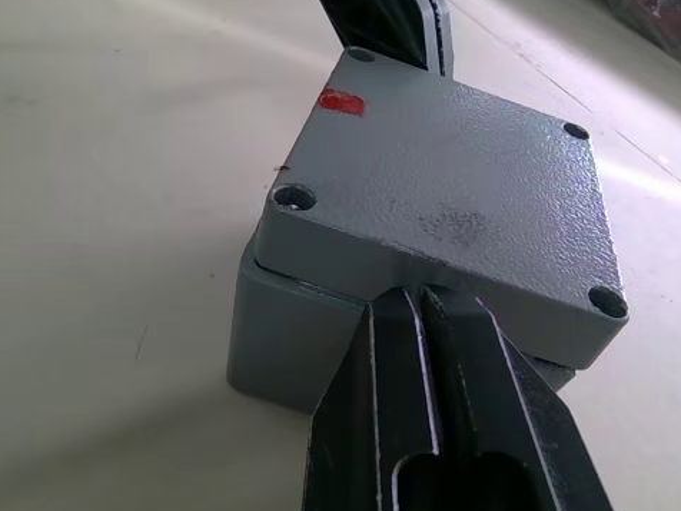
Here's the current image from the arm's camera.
The photo places the box near [281, 347] at a depth of 4.5 in.
Relative to the spot at pixel [318, 440], the spot at pixel [339, 295] is further back by 1.6 in.
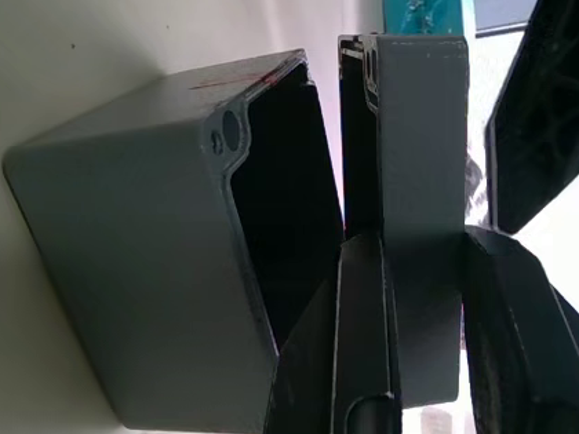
The photo places the box near [155, 283] at a depth of 3.8 in.
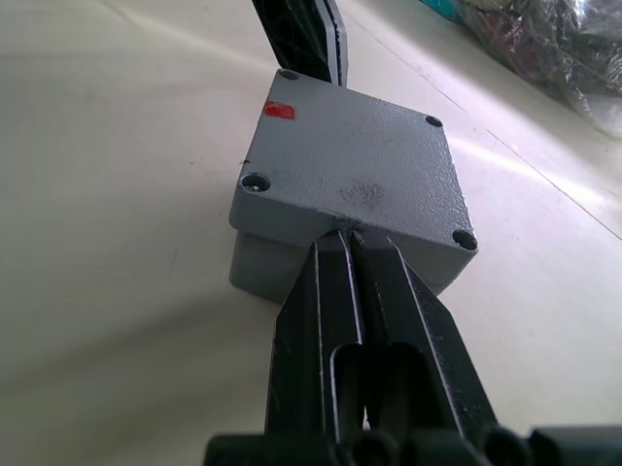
The photo places the lid near [355, 166] at a depth of 4.6 in.
